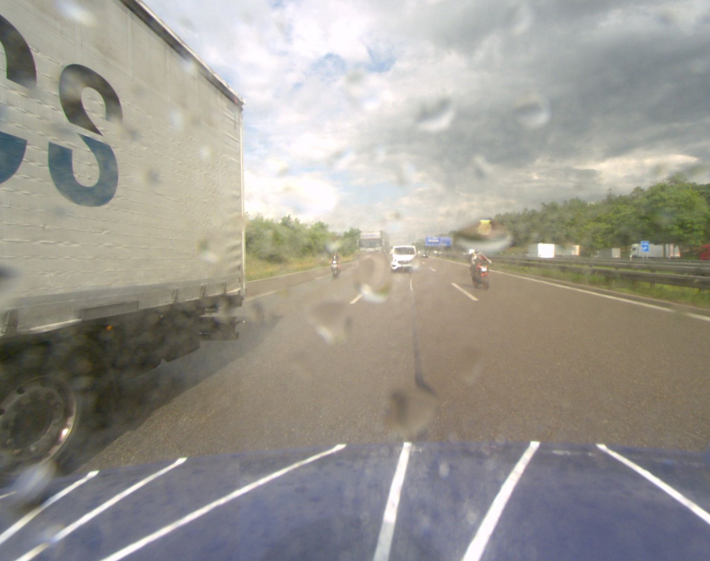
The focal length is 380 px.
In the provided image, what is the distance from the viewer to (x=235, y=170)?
5.50m

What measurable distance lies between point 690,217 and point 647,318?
50668mm

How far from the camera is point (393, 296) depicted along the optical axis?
13.6m

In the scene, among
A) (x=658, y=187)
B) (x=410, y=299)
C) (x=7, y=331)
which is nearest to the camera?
(x=7, y=331)

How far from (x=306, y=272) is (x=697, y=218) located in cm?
4887

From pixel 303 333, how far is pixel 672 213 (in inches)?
2335

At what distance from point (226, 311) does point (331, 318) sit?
14.7 ft

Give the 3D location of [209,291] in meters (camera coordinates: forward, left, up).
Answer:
(4.86, 1.71, -0.11)

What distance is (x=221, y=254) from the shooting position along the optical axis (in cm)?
516

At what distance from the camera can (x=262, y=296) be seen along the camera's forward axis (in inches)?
616

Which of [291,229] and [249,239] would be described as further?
[291,229]

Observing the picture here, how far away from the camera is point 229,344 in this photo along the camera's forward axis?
568 centimetres

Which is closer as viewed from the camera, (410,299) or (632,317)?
(632,317)

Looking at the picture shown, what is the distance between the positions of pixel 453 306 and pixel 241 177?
7.02 m

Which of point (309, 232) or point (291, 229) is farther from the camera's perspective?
point (309, 232)

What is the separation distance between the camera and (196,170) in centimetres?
458

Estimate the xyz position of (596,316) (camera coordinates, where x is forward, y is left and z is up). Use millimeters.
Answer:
(8079, -5593, -851)

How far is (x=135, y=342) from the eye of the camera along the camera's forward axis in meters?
4.16

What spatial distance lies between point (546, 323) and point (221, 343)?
6.21 m

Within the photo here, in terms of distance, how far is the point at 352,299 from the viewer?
13.3 m

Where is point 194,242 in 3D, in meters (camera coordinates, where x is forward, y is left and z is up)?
(4.54, 1.78, 0.45)

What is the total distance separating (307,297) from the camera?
14.5 metres

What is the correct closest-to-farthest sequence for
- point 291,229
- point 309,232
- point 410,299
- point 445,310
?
point 445,310 → point 410,299 → point 291,229 → point 309,232
